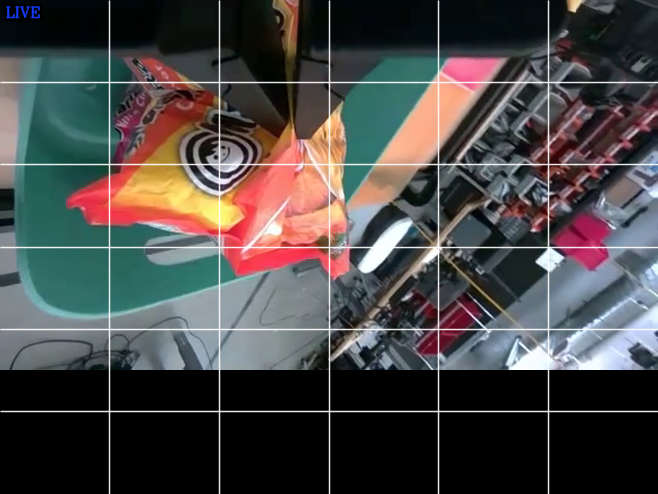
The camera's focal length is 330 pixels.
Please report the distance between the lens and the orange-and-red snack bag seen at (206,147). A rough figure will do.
0.1 m
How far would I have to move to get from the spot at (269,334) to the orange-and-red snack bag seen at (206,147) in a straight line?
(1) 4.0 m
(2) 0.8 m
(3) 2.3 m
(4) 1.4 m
(1)
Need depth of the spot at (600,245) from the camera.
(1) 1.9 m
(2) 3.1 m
(1)
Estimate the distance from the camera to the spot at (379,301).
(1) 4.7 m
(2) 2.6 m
(2)
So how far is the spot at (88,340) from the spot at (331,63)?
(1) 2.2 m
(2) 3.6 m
(1)
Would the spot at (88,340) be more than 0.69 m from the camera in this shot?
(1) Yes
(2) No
(1)
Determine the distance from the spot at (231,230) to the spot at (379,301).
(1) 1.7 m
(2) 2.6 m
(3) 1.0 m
(2)
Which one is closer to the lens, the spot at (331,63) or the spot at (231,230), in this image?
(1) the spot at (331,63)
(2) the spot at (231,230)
(1)
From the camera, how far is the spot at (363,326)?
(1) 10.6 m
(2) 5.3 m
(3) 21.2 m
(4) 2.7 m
(4)
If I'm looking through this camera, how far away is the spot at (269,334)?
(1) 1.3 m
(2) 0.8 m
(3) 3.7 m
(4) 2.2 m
(3)
